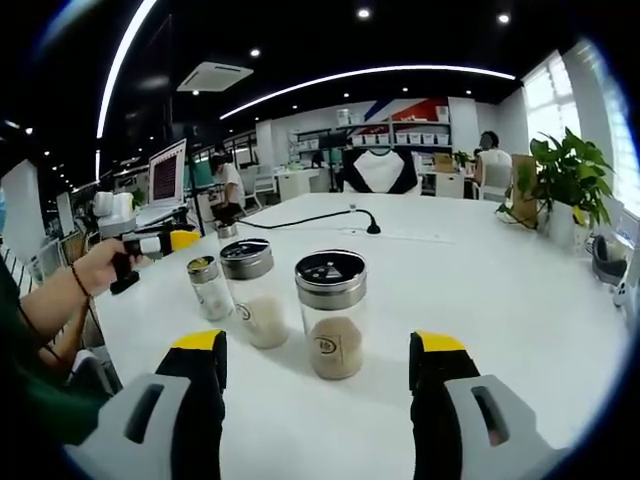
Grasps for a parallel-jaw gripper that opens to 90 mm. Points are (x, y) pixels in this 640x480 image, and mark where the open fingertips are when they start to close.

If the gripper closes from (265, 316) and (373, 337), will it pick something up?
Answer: No

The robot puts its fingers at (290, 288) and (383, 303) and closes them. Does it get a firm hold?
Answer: Yes

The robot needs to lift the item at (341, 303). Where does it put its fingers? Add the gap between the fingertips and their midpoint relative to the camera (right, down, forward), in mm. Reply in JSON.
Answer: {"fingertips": [[287, 299], [379, 292]], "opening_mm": 74, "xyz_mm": [12, 46, 163]}

